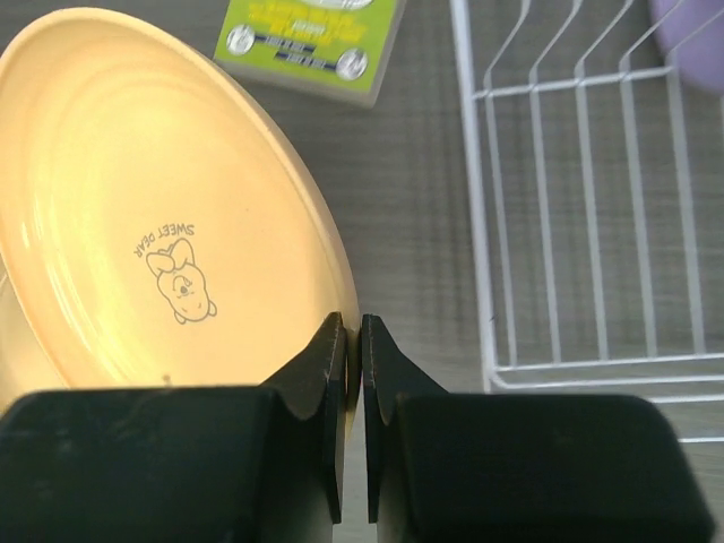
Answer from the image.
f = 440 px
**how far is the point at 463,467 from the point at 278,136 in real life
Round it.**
~11 centimeters

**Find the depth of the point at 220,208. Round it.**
~16 centimeters

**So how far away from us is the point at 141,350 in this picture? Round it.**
~21 centimeters

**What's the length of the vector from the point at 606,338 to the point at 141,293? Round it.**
~30 centimeters

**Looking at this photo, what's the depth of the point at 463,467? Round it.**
~3 centimeters

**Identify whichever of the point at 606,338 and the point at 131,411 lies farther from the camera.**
the point at 606,338

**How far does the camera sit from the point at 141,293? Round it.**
~20 centimeters

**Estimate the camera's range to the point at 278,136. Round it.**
~12 centimeters

